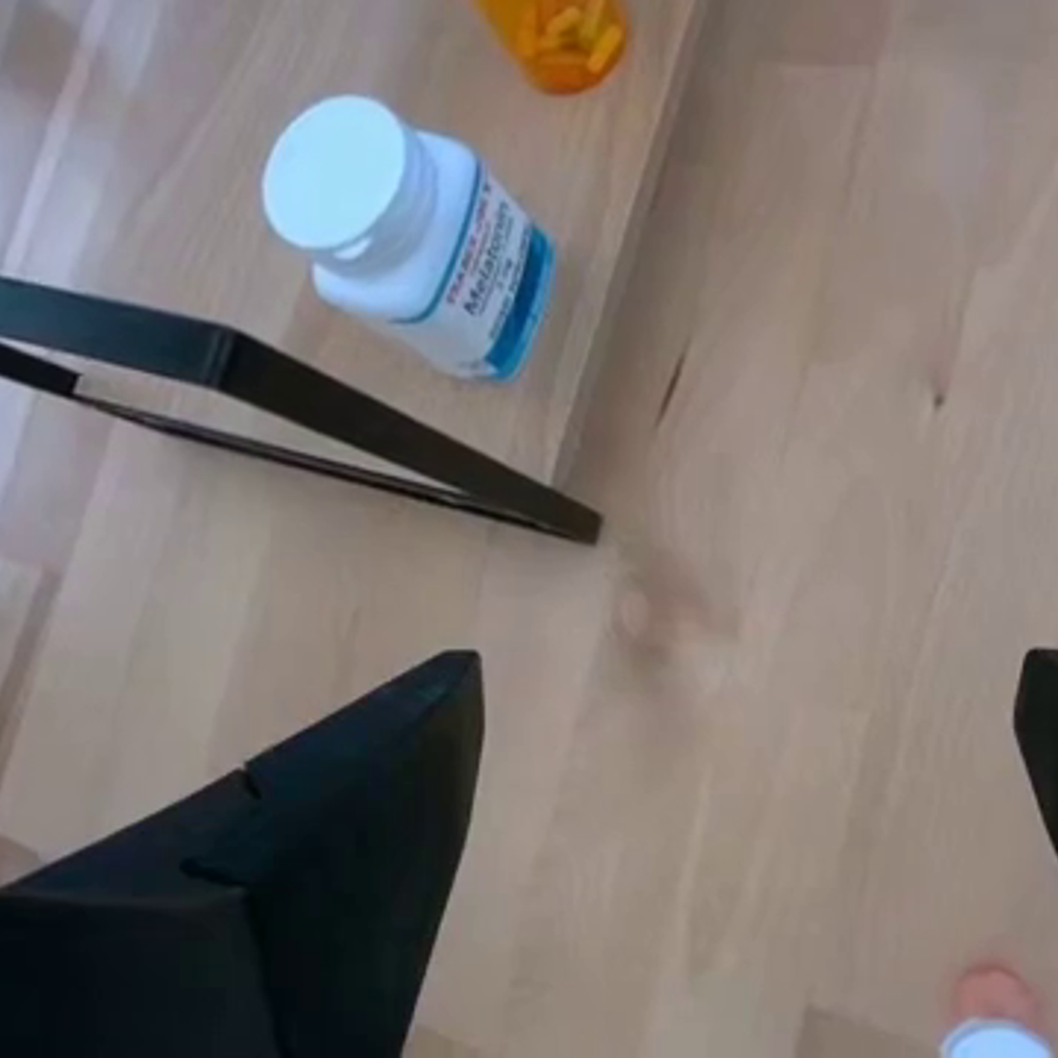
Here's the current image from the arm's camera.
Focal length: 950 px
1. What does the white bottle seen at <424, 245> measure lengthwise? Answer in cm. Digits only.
8.6
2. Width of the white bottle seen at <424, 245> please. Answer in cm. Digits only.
5.0
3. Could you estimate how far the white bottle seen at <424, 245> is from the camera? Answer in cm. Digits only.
23.5
